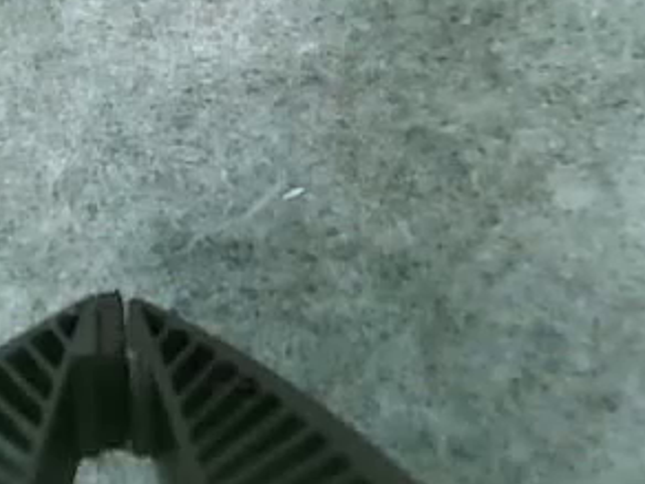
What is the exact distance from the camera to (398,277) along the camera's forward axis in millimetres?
162

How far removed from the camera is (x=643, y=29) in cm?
17.3

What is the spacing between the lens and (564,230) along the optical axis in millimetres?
165

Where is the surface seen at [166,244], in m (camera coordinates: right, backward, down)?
(-0.025, -0.163, 0.001)

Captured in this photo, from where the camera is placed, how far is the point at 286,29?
0.561 feet

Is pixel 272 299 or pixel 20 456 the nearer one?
pixel 20 456

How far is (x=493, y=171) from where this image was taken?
16.7 cm

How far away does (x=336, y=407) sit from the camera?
15.9 centimetres

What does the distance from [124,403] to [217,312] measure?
0.143 ft

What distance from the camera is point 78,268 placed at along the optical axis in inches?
6.35

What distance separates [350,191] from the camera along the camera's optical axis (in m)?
0.165

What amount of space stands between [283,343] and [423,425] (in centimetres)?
2.4

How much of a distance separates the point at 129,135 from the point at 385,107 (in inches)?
1.71

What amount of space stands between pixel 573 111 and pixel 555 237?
2.1cm

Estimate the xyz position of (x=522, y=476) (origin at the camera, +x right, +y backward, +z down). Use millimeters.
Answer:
(29, -157, 34)

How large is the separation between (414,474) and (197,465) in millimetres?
68

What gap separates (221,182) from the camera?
0.165 meters

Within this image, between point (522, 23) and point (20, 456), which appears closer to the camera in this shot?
point (20, 456)

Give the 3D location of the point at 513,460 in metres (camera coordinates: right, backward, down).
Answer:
(0.028, -0.157, 0.032)

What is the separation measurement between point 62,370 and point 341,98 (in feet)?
0.251
